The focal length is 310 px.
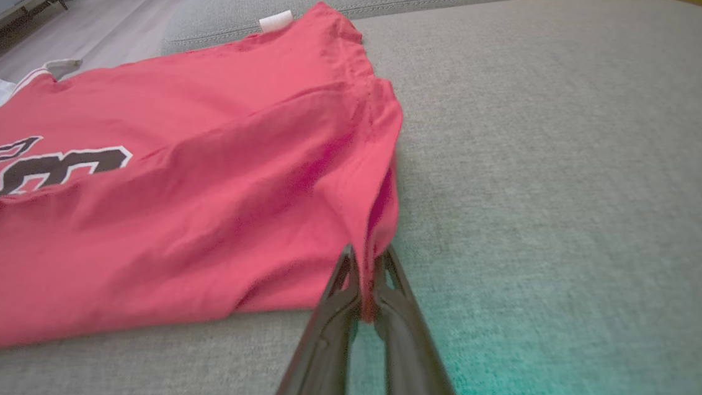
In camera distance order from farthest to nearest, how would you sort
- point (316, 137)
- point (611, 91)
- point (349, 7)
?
point (349, 7)
point (611, 91)
point (316, 137)

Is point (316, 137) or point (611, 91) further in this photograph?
point (611, 91)

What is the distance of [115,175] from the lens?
0.128 meters

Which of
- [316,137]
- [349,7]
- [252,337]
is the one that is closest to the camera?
[252,337]

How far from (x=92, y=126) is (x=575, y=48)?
0.304 meters

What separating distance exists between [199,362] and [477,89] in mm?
181

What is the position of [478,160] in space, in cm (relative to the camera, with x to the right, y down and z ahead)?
(5.7, -1.6, 13.5)

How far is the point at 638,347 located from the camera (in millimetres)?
82

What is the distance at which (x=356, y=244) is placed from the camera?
0.092m

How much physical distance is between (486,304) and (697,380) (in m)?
0.063

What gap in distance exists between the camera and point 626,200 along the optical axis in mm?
113

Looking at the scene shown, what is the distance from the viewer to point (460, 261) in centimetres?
10.6

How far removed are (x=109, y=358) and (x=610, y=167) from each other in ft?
0.674

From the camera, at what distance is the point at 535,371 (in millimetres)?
82

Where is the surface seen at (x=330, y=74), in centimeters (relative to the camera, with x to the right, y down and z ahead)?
(-1.1, -7.0, 18.3)

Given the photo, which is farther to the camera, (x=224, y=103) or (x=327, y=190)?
(x=224, y=103)

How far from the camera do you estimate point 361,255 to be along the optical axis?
0.089 meters

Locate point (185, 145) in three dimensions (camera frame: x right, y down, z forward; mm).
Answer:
(-65, -20, 125)

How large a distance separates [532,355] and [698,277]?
0.220 ft

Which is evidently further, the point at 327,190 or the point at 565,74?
the point at 565,74

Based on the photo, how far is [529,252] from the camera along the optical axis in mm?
105

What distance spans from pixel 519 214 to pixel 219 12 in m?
0.482

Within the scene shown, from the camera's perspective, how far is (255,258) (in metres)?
0.111
